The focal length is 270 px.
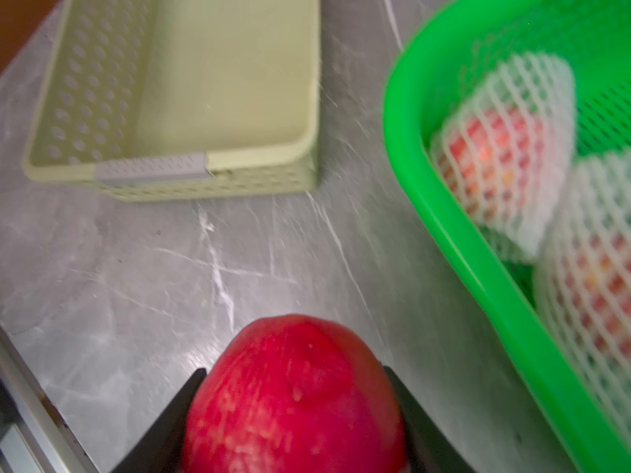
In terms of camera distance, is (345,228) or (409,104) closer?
(409,104)

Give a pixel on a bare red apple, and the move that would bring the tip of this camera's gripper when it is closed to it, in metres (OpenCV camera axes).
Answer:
(293,401), offset (0.002, -0.016, -0.039)

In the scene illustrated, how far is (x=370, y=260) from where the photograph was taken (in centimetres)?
20.7

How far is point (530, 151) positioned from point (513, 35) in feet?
0.20

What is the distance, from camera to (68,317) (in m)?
0.23

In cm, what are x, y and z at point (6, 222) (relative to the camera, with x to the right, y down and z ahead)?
(-34.5, -1.5, 26.7)

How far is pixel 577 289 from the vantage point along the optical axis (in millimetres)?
137

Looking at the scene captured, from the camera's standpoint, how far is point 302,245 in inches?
8.51

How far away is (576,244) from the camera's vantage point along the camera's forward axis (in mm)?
139

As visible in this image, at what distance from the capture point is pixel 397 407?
7.0 centimetres

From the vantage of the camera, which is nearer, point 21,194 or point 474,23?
point 474,23

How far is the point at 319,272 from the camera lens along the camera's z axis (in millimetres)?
210

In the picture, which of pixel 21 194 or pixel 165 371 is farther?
pixel 21 194

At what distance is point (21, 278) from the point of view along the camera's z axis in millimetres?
249

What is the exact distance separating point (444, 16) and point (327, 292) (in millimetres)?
165

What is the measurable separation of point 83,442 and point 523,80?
0.39 metres

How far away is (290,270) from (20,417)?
275 millimetres

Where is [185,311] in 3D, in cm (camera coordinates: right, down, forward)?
(-11.1, 5.9, 21.8)
